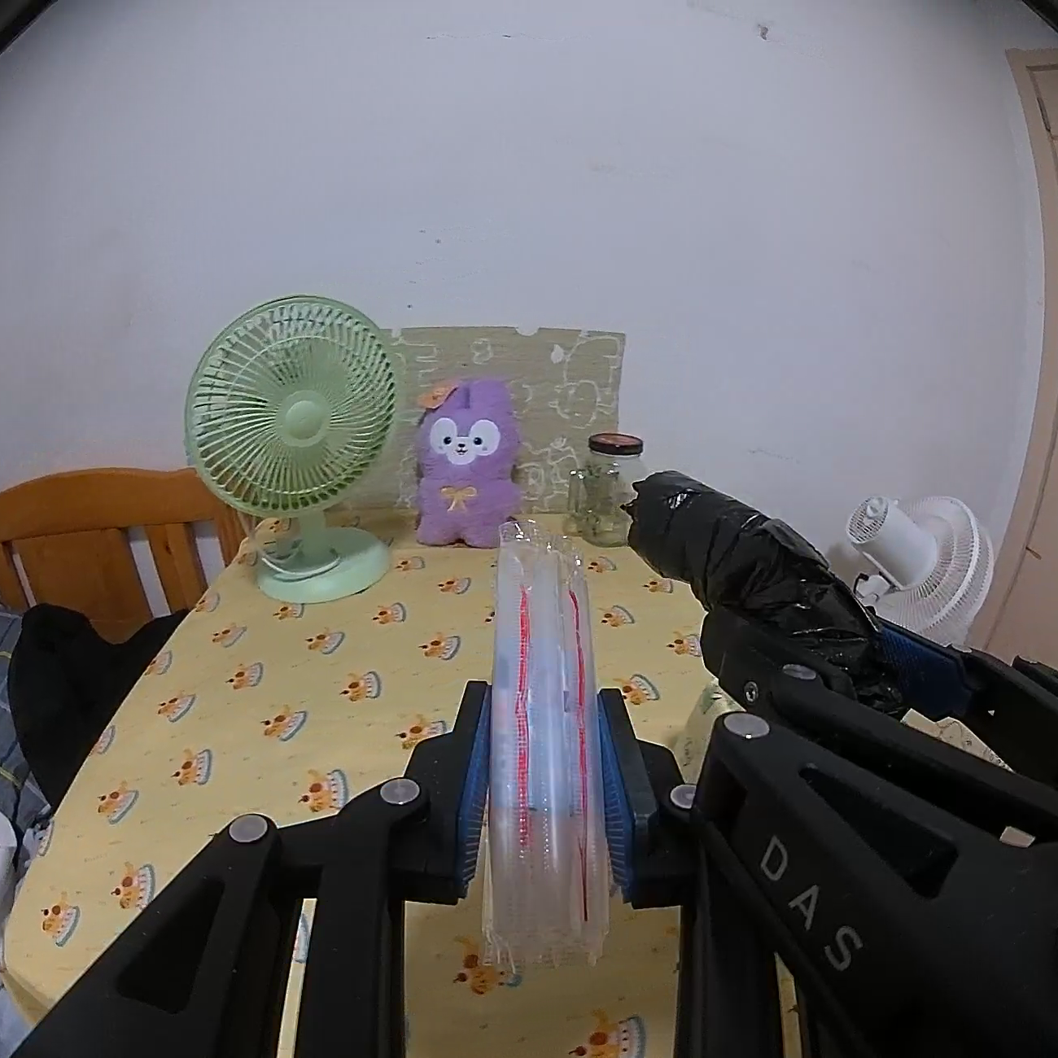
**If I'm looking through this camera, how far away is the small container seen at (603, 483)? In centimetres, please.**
The camera is 63.7 cm from the small container seen at (603, 483).

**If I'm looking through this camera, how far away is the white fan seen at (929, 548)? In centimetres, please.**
The camera is 64.2 cm from the white fan seen at (929, 548).

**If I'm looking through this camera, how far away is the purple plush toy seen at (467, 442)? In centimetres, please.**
The camera is 61.9 cm from the purple plush toy seen at (467, 442).

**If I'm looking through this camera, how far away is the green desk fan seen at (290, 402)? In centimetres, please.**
The camera is 38.4 cm from the green desk fan seen at (290, 402).

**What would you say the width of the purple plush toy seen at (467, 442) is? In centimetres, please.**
About 12.5 cm across.

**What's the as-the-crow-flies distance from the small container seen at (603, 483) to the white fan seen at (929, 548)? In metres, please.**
~0.563 m

